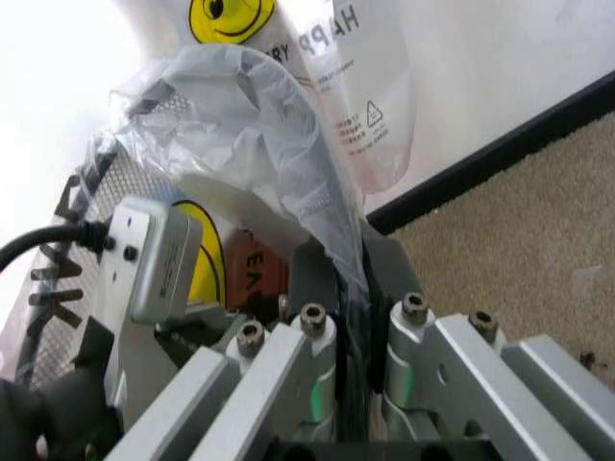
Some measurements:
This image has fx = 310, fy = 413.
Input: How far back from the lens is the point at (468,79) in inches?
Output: The point at (468,79) appears at a camera distance of 16.4 inches.
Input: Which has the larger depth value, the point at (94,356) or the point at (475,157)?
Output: In terms of distance to the camera, between the point at (94,356) and the point at (475,157) the larger belongs to the point at (475,157).
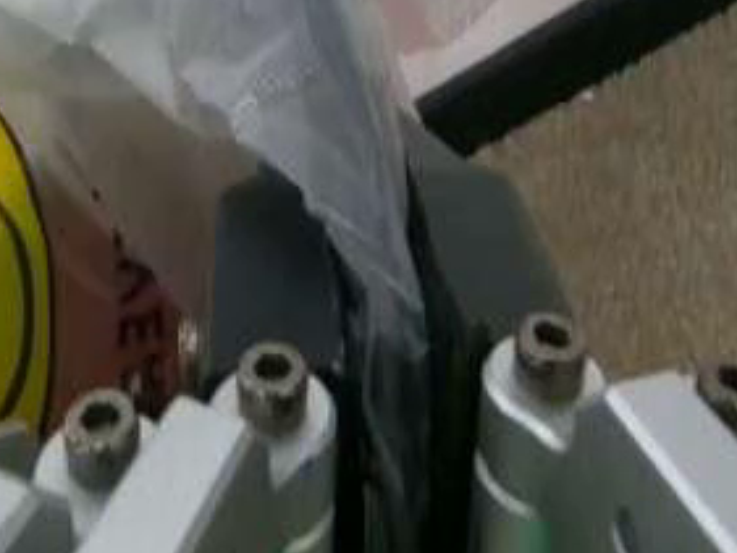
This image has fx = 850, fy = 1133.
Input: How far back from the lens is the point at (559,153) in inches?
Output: The point at (559,153) appears at a camera distance of 21.0 inches.
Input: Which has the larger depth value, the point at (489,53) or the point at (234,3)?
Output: In terms of distance to the camera, between the point at (489,53) and the point at (234,3) the larger belongs to the point at (489,53).
